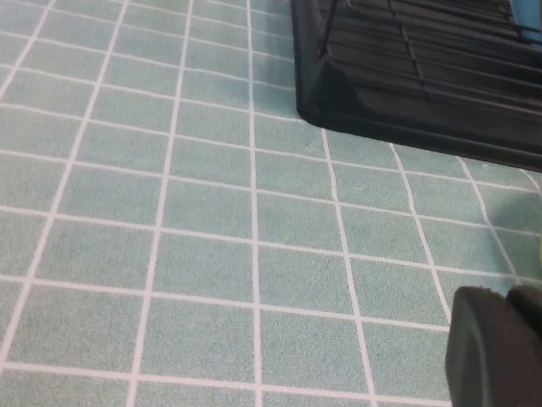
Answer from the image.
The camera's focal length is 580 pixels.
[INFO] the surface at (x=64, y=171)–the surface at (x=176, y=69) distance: 13.4 cm
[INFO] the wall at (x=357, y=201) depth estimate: no wall in view
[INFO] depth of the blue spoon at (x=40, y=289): not in the image
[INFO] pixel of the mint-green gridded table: (x=167, y=257)
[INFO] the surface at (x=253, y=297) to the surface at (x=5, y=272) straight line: 11.7 cm
